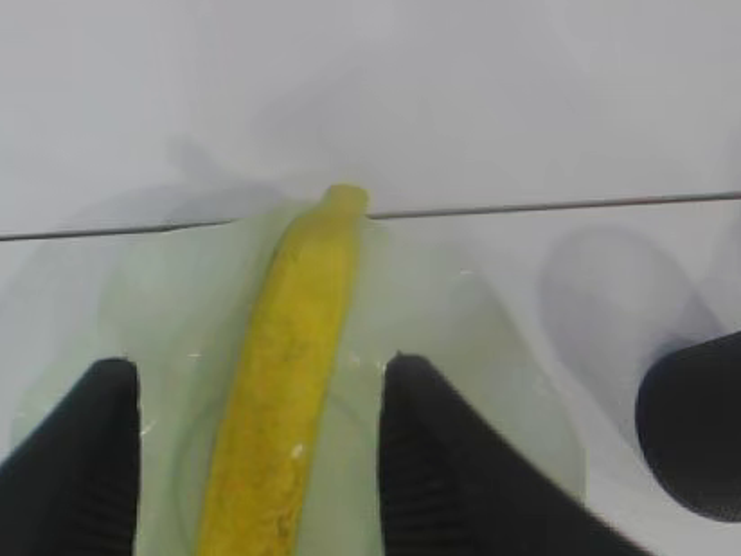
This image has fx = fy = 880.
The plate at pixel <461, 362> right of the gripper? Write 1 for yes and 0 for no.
1
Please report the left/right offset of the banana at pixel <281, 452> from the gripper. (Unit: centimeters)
Right 1.0 cm.
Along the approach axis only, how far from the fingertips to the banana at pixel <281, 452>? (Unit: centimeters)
About 18.4 cm.
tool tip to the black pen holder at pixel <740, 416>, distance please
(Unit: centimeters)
About 30.0 cm.
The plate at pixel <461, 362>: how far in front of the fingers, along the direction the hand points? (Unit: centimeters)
About 22.9 cm.
